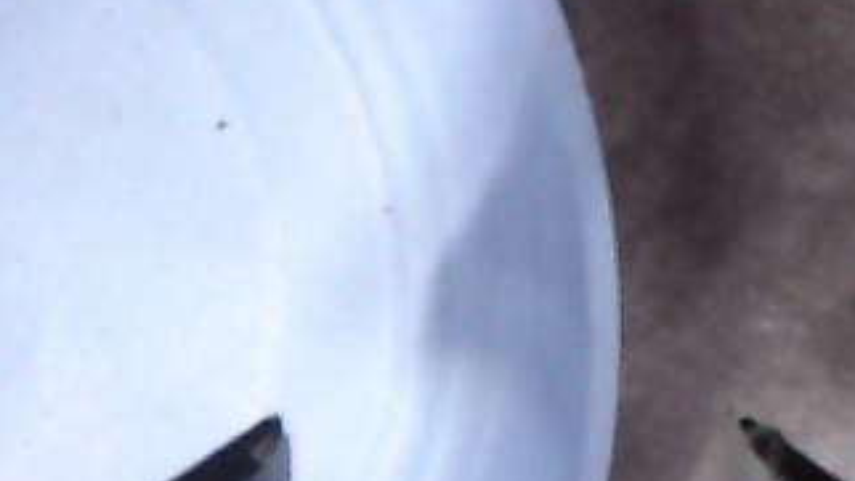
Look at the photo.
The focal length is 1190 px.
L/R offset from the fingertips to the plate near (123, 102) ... left 5.1 centimeters
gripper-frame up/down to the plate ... up 3.1 centimeters
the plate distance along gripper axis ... 3.2 centimeters
